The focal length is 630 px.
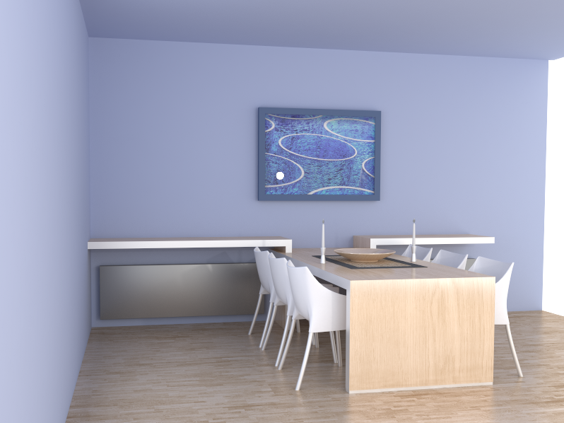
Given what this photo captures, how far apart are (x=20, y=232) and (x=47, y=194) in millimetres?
703

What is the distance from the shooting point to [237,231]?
6.12m

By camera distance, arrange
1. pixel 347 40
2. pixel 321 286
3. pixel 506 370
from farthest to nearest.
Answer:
pixel 347 40, pixel 506 370, pixel 321 286

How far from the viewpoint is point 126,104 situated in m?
5.84

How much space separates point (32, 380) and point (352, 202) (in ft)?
14.8

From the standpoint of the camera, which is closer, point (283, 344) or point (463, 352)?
point (463, 352)

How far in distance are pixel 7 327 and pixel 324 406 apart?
2337 millimetres

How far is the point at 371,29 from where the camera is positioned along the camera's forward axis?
18.2 ft

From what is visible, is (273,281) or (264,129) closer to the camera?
(273,281)

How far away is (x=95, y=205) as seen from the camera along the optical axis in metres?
5.79

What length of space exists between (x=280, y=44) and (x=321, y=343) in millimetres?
2861

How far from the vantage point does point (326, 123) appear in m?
6.24

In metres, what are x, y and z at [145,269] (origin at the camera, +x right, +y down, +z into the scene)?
(-1.29, 0.54, 5.84)

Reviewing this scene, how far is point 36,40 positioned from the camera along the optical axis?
2.44 m

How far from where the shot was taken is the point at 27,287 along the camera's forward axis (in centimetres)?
215

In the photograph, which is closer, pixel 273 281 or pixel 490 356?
pixel 490 356

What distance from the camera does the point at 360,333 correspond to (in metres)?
3.96

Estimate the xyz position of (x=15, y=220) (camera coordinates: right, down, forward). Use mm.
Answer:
(-842, 28, 1949)

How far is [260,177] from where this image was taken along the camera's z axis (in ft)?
20.0

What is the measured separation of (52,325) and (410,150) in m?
4.54

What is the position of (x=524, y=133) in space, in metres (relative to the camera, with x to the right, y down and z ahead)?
(2.59, -0.83, 6.84)

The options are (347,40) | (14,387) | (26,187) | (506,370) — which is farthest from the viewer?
(347,40)

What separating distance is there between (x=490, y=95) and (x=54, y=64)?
4988 millimetres
